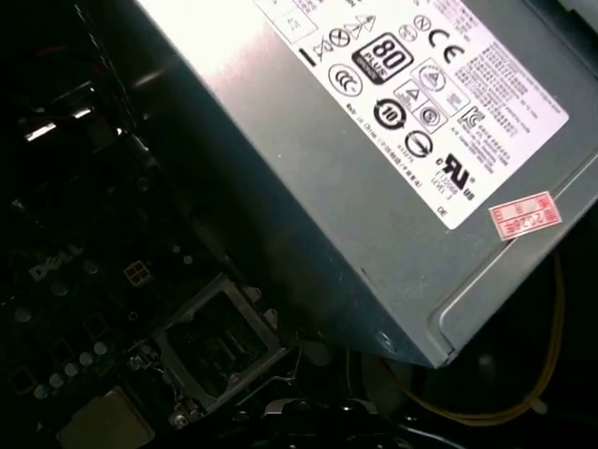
Order the spot at pixel x=369, y=361 and the spot at pixel x=413, y=161 by distance to the camera: which is closest?
=> spot at pixel x=413, y=161
Less than 2 inches from the camera: is that where the spot at pixel x=488, y=142 is? True or false?
=> False
How far is the spot at pixel x=183, y=387 to the spot at pixel x=153, y=337? Report lengths in inches.
=> 1.1
How far does the camera sit from the spot at pixel x=153, y=337? Report lengths in inches.
=> 7.2
The spot at pixel x=302, y=363 and the spot at pixel x=526, y=91: which is further from the camera?
=> spot at pixel x=302, y=363
